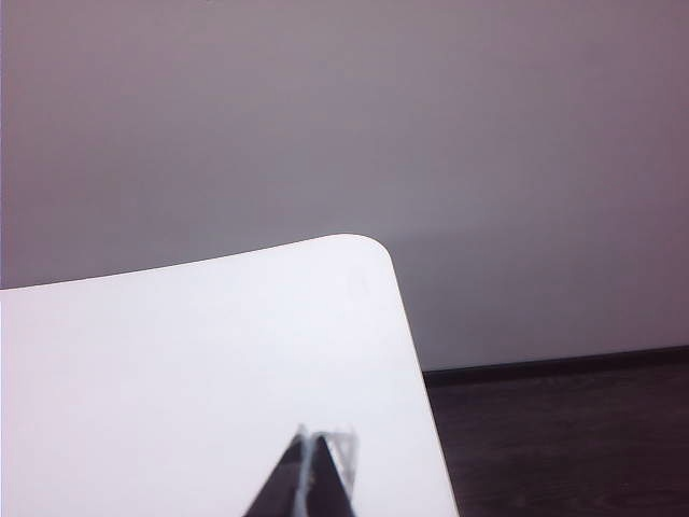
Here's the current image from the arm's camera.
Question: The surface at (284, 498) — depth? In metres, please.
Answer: 0.078 m

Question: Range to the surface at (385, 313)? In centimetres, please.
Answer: 40.5 cm

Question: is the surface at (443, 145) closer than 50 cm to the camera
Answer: no

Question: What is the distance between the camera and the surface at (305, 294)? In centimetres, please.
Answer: 43.1 cm

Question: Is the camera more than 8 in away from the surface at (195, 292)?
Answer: yes

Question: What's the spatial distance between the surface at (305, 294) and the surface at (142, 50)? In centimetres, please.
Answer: 47.2 cm

